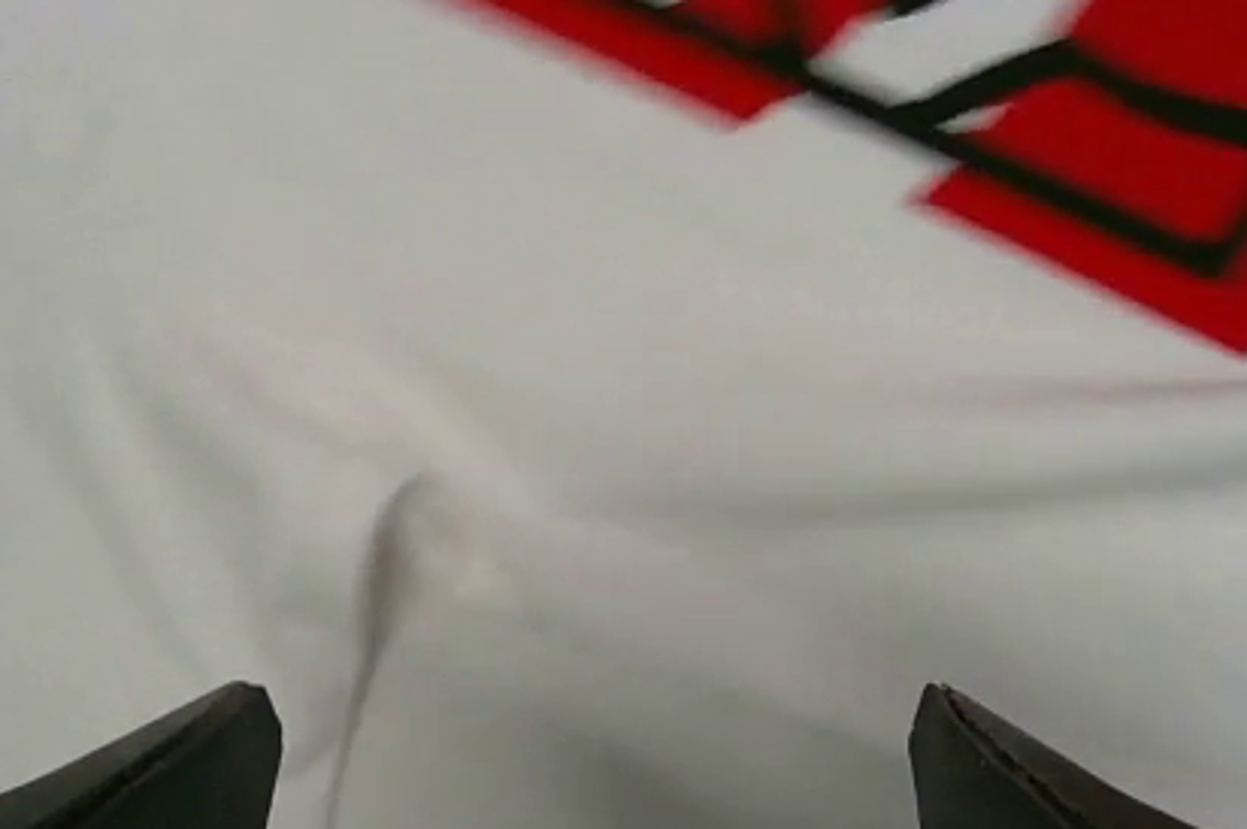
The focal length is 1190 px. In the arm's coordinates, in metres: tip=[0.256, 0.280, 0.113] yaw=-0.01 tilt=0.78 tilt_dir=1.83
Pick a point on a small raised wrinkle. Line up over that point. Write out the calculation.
Small raised wrinkle: pixel (394, 555)
Where the gripper would land: (737, 603)
Gap right in the picture ≈ -0.076 m
Gap up in the picture ≈ 0.007 m
Picture right, in the arm's axes = (cos(yaw), sin(yaw)) = (cos(-0.01), sin(-0.01)) = (1.000, -0.010)
Picture up, in the arm's axes = (-sin(yaw), cos(yaw)) = (0.010, 1.000)
Move = gap right × picture right + gap up × picture up = -0.076 × (1.000, -0.010) + 0.007 × (0.010, 1.000) = (-0.076, 0.008) m
Goal = tip + move = (0.256, 0.280) + (-0.076, 0.008) = (0.180, 0.288) m
Distance to move = √((-0.076)² + 0.008²) = 0.076 m
Lined up to begin with (within 0.02 m)? 0.076 ≥ 0.02, so no
